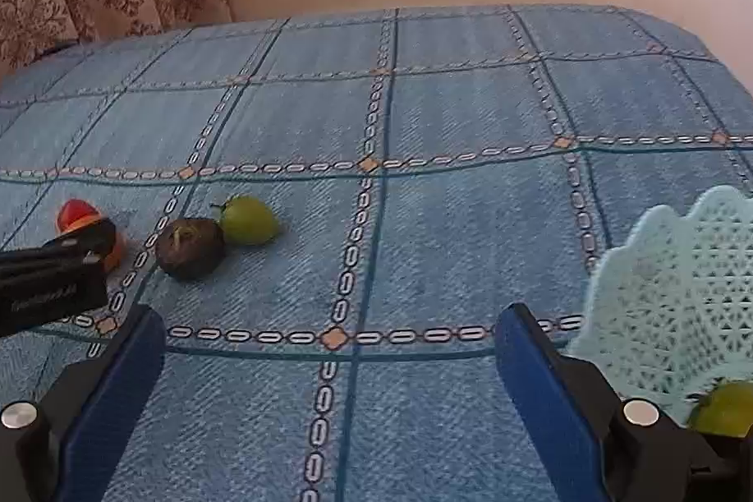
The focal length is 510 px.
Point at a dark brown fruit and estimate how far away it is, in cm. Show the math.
Position in the image: (191, 247)
Endpoints: (154, 249), (225, 249)
Span in pixels = 225 - 154 = 71 px
Real span: about 3.9 cm
Distance from the camera = focal length * real span / span in pixels = 510 * 3.9 / 71 = 28.0 cm
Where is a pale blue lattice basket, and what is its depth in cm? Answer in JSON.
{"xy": [739, 287], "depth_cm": 16.5}
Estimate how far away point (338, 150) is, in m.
0.334
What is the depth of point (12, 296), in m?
0.154
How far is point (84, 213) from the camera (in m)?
0.298
